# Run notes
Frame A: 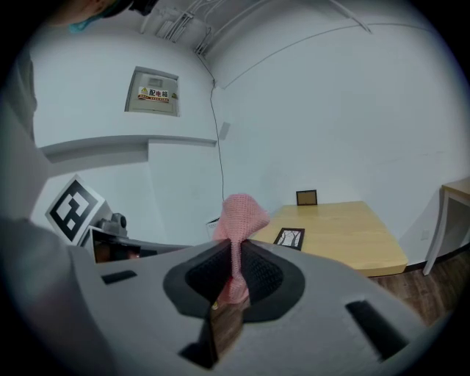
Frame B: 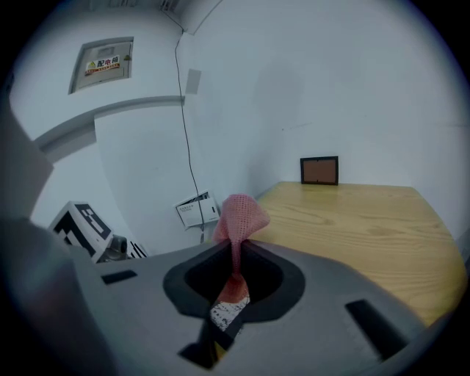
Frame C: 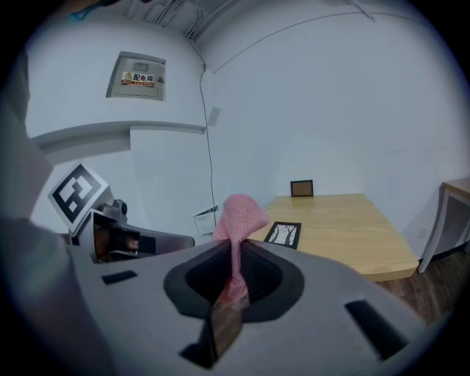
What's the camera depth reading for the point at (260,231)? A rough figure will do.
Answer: 422 millimetres.
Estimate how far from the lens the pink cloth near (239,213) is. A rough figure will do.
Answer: 107 millimetres.
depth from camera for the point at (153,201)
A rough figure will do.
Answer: 669 millimetres.
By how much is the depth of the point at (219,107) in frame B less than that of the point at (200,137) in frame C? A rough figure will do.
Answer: 390 millimetres.
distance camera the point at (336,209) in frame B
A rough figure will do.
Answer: 236 millimetres.
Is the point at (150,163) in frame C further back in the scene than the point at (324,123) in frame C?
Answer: Yes.
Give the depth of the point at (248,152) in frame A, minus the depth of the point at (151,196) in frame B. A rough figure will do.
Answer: 374 millimetres.
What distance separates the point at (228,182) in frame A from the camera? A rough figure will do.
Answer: 1201 millimetres.
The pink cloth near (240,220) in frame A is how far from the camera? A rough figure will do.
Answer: 104 millimetres.
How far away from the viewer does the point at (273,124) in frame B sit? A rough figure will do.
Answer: 440 millimetres.
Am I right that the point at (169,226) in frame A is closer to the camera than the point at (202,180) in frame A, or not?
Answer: Yes.
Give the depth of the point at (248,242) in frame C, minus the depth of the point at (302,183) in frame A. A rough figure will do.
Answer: -655 millimetres.
